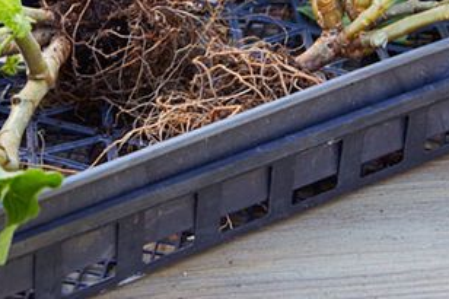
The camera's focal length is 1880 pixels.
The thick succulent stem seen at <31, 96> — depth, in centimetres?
The thick succulent stem seen at <31, 96> sits about 112.7 centimetres away.
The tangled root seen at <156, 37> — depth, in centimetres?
The tangled root seen at <156, 37> sits about 119.6 centimetres away.
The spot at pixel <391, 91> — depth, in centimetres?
The spot at pixel <391, 91> sits about 116.6 centimetres away.
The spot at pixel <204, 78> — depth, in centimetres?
The spot at pixel <204, 78> sits about 118.7 centimetres away.
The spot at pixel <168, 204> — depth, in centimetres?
The spot at pixel <168, 204> sits about 109.3 centimetres away.
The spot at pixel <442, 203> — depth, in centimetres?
The spot at pixel <442, 203> sits about 118.4 centimetres away.
